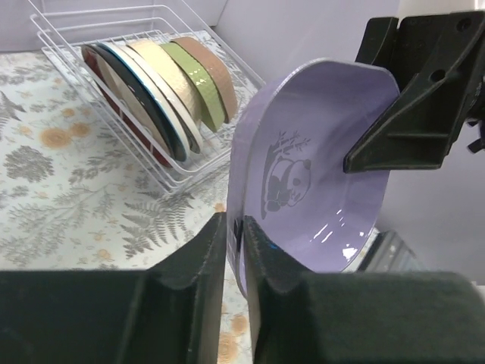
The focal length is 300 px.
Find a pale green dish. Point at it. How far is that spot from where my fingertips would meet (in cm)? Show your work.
Where the fingertips would meet: pixel (233, 220), depth ≈ 14.9 cm
Pale green dish: pixel (213, 109), depth ≈ 44.8 cm
Ahead = object depth - fingertip depth = 44.8 - 14.9 = 29.9 cm
Right of the fingertips ≈ -3.4 cm
Down from the fingertips ≈ -13.1 cm
Total distance = √(ahead² + right² + down²) = √(29.9² + (-3.4)² + (-13.1)²) = 32.8 cm
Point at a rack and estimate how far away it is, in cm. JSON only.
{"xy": [172, 17], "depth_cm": 70.8}
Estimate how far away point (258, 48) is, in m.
0.792
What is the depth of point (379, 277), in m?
0.034
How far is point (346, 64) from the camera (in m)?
0.156
